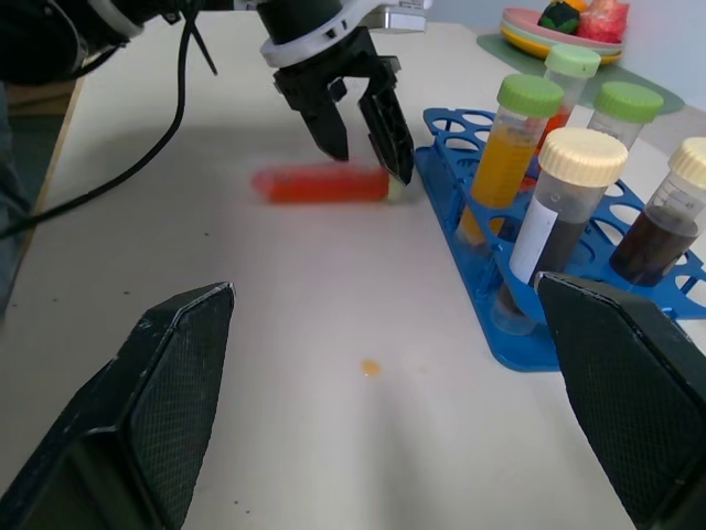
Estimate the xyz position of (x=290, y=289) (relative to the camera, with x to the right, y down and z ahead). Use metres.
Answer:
(-0.036, 0.016, 0.265)

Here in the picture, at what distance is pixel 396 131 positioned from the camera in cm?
31.1

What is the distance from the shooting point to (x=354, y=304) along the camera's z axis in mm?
262

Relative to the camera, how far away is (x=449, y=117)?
368mm

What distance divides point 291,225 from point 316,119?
7.6cm

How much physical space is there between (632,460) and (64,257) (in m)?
0.297

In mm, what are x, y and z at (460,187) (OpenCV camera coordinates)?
(73, -50, 290)

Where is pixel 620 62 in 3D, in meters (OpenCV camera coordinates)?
(0.447, -0.331, 0.719)

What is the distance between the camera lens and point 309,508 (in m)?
0.176

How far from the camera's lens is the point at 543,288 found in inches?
3.93

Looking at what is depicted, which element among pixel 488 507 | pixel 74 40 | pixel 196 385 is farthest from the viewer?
pixel 74 40

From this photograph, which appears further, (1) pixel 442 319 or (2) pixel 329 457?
(1) pixel 442 319

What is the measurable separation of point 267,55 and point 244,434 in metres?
0.222

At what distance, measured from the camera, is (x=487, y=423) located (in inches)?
8.38

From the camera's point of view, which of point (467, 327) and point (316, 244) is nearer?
point (467, 327)

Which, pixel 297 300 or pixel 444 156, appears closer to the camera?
pixel 297 300

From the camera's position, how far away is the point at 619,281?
23.7 cm

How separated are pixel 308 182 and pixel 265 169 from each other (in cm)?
5.2

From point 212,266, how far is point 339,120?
135 millimetres

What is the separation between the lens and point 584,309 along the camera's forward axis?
0.083 m

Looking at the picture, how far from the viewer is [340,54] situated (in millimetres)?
272

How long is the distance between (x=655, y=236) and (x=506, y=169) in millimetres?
84

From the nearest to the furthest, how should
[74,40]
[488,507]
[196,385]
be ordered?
[196,385] < [488,507] < [74,40]
